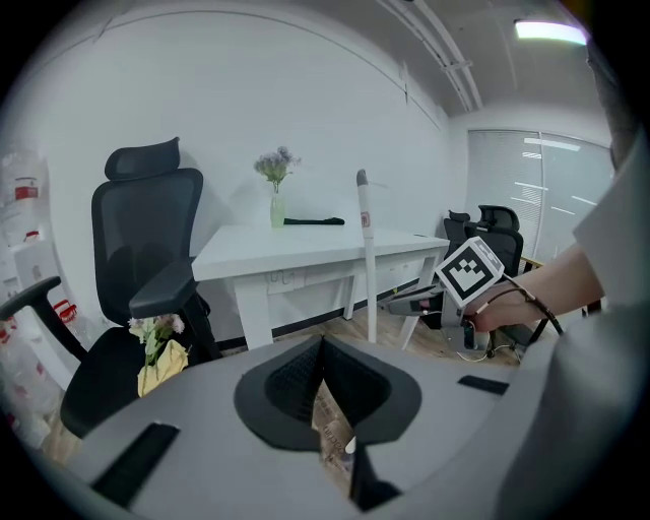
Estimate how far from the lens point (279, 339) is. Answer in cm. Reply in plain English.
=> From the viewpoint of this photo, point (279, 339) is 93.3 cm away.
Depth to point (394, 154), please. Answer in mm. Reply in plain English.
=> The estimated depth of point (394, 154) from the camera is 1036 mm.
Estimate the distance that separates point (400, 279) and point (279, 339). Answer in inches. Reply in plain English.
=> In the real scene, point (400, 279) and point (279, 339) are separated by 55.4 in, point to point.
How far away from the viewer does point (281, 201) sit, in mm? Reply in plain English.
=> The camera sees point (281, 201) at a depth of 536 mm.
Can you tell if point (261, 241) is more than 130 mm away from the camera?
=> Yes
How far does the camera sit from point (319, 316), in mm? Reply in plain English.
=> The camera sees point (319, 316) at a depth of 1105 mm.
